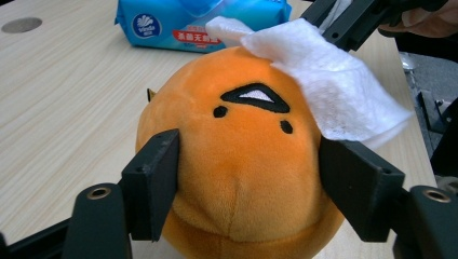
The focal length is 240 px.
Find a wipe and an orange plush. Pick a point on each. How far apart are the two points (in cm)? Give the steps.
Wipe: at (358, 114), depth ≈ 9.1 cm
Orange plush: at (253, 210), depth ≈ 7.5 cm
Gap in the image plane ≈ 5.3 cm
Depth gap = 9.1 - 7.5 = 1.6 cm
Distance = √(gap in the image plane² + depth gap²) = √(5.3² + 1.6²) = 5.5 cm
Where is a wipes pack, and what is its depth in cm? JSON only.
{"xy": [161, 24], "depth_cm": 27.1}
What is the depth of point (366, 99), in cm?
9.6
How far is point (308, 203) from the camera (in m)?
0.080
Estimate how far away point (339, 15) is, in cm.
11.1
